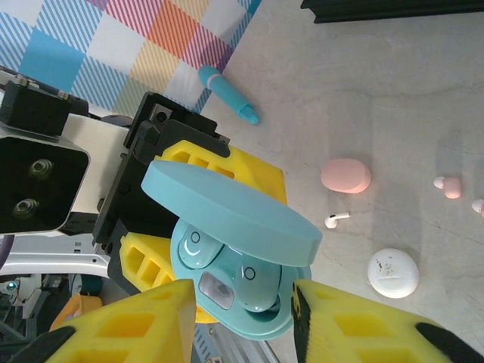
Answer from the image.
Prompt: If someone at the camera is told to take the leftmost of the two, which do they pick, the white earbud seen at (331, 221) or the lid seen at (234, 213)?
Response: the lid

Prompt: In a left-right mirrored copy of the photo, which side of the lid is the white earbud seen at (331, 221) on, left or right?
Response: left

